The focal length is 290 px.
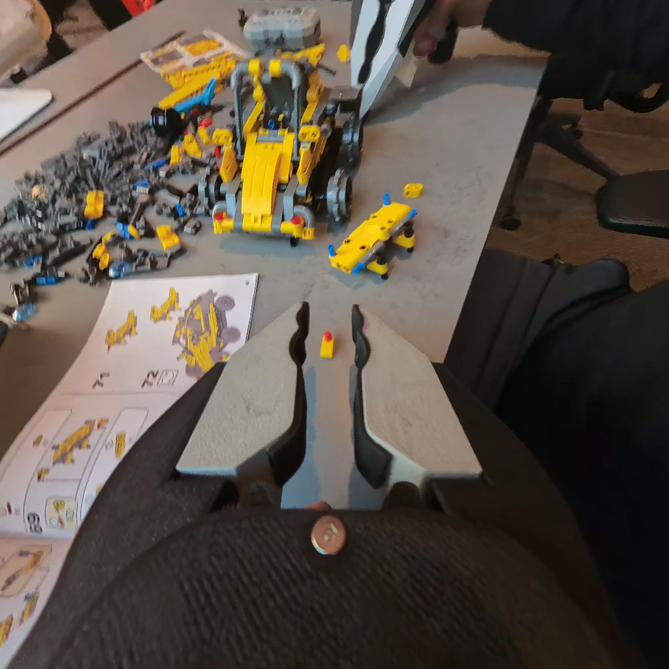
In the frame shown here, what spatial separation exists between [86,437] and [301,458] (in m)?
0.170

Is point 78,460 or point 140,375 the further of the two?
point 140,375

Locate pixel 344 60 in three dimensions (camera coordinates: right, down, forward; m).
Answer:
(0.014, -0.375, 0.393)

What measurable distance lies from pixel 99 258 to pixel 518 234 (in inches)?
49.88

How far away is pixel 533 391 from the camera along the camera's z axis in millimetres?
223

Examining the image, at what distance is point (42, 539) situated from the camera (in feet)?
0.514

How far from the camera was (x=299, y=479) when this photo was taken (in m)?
0.164

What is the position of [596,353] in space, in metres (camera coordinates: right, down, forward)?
(0.173, 0.013, 0.191)

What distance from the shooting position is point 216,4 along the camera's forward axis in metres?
0.563

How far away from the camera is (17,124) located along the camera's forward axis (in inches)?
15.57

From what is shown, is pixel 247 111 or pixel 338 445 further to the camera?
pixel 247 111

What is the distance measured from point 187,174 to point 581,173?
1561 mm

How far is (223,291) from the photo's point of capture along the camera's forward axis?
229 mm

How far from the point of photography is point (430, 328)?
0.656 ft

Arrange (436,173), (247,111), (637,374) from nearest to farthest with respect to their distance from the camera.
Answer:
(637,374), (247,111), (436,173)

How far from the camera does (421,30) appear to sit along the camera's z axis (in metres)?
0.299

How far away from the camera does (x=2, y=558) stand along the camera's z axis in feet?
0.490

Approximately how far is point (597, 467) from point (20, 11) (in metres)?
0.764

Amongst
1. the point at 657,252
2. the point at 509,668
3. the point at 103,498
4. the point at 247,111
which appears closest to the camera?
the point at 509,668

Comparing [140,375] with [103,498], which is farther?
[140,375]

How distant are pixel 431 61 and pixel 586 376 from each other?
1.282 ft

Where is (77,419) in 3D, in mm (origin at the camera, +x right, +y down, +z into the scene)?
(-161, 53, 179)

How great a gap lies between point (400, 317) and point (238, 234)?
165 millimetres
